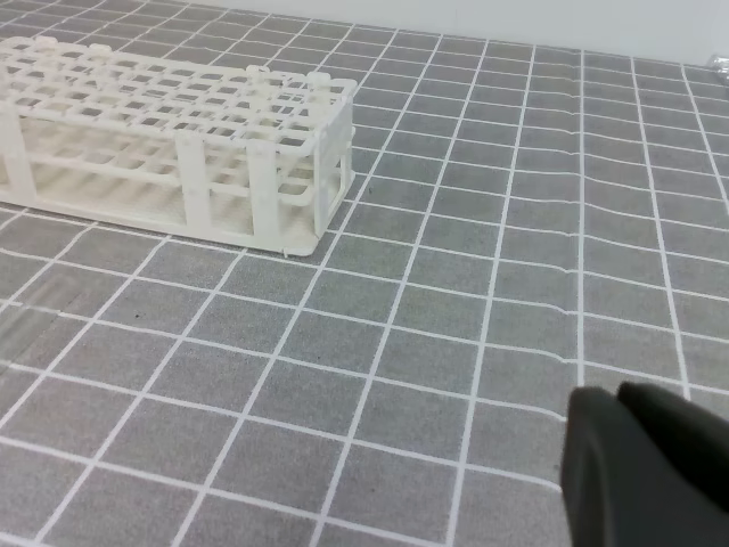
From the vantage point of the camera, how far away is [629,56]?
0.693m

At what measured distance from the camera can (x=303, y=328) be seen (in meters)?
0.346

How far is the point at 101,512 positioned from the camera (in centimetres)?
25.9

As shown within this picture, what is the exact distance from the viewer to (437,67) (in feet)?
2.143

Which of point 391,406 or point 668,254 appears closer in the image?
point 391,406

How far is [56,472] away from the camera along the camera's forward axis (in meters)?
0.273

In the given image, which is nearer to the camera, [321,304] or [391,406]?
[391,406]

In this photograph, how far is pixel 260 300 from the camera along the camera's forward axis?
364 millimetres

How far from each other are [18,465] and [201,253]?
0.157 meters

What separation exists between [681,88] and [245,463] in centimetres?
55.2

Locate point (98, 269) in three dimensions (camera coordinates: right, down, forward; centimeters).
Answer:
(-13.8, -1.3, 38.0)

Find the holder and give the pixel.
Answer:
(172, 148)

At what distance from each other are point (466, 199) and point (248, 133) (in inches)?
5.93

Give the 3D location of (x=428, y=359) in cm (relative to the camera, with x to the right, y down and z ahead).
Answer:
(3.7, 3.2, 33.1)

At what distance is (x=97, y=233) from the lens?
40.9 centimetres

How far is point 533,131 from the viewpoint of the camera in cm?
54.6

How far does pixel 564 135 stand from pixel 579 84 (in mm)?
114

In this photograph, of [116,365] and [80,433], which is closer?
[80,433]
